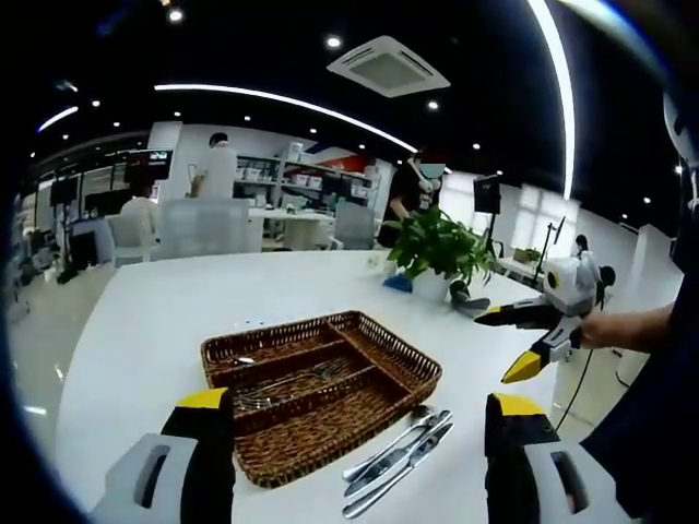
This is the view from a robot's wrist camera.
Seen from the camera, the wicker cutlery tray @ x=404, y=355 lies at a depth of 43.3 centimetres.
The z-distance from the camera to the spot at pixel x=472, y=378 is 42.4 centimetres.
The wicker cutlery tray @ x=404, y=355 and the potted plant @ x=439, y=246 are 38.3 centimetres apart.
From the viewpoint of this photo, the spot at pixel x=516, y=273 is 289.3 centimetres away.
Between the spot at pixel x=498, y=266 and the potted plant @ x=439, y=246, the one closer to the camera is the potted plant @ x=439, y=246.
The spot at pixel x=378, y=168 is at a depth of 519.5 centimetres.
